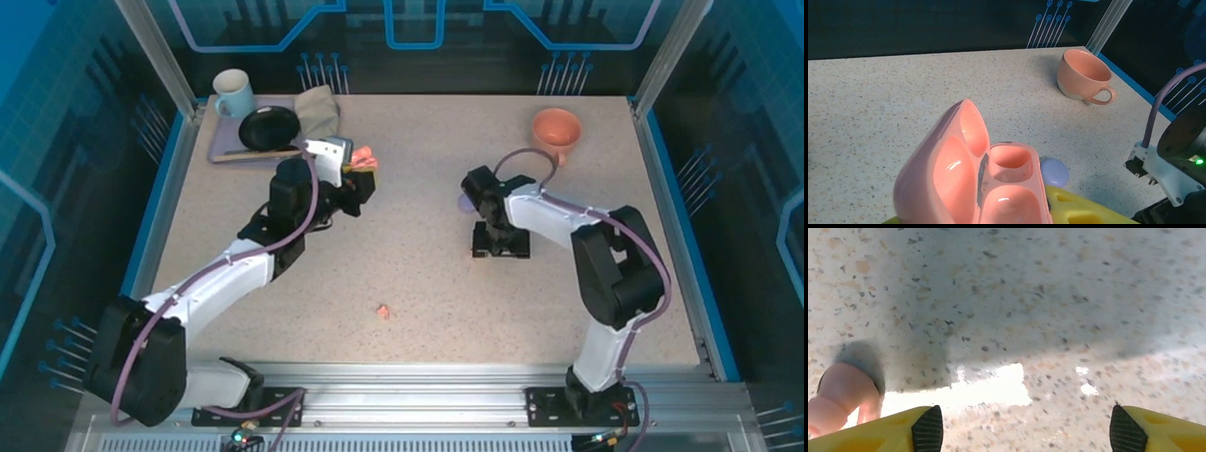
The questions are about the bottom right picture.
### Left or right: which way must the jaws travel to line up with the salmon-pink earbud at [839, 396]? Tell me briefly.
I'm going with left.

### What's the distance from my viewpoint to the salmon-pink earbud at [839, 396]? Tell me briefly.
It's roughly 9.2 cm from the lens.

